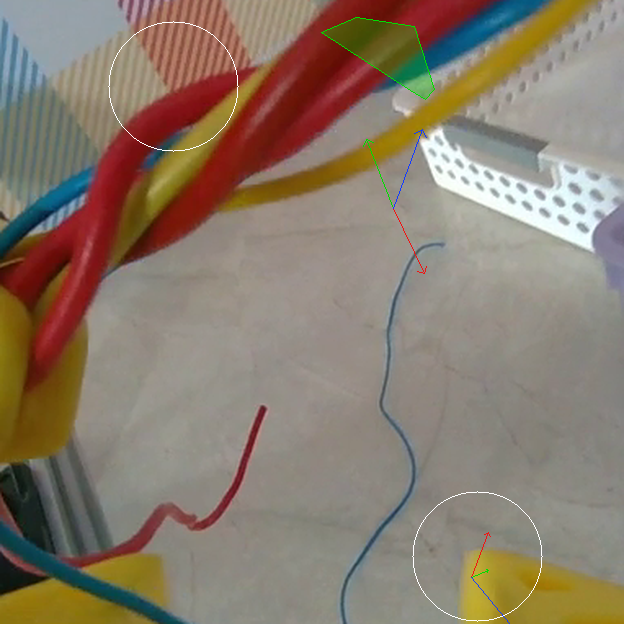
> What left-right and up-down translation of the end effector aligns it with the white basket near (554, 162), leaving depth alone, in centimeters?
right: 13.5, up: 0.7
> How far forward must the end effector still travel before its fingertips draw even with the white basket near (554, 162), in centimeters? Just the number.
29.1
